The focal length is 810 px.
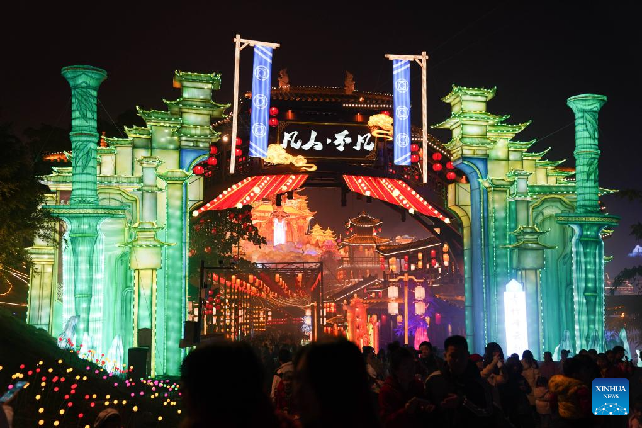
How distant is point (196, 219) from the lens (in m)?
22.6

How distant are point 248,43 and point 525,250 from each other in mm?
9163

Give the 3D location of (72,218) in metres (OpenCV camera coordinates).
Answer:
(-5.62, 0.11, 18.23)

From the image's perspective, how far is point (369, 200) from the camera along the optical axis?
22219 mm

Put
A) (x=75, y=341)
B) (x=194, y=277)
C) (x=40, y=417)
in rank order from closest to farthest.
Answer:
(x=40, y=417), (x=75, y=341), (x=194, y=277)

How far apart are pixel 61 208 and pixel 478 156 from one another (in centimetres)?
1108

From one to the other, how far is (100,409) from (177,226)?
936 centimetres

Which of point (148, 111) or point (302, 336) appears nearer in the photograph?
point (148, 111)

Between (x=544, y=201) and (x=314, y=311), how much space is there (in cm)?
2201

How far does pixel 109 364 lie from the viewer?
19.0 metres

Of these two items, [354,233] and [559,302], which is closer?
[559,302]

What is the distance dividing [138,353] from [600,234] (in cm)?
1232

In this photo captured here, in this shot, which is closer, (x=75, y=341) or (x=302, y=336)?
(x=75, y=341)

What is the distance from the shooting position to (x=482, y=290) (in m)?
22.1

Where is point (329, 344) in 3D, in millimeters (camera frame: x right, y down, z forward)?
(35, 542, 3346)

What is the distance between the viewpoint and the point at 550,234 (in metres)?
23.2

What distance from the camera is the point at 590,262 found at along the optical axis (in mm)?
20516

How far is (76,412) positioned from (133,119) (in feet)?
74.4

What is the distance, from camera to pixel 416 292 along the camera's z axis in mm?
32188

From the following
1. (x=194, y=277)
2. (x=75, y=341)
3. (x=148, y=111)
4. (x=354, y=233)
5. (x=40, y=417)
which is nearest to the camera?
(x=40, y=417)

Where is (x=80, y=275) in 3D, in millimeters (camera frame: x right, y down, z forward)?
(-5427, 1401, 18219)

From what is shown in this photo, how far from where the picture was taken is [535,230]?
21.7 metres

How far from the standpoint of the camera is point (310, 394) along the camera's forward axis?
3268 mm
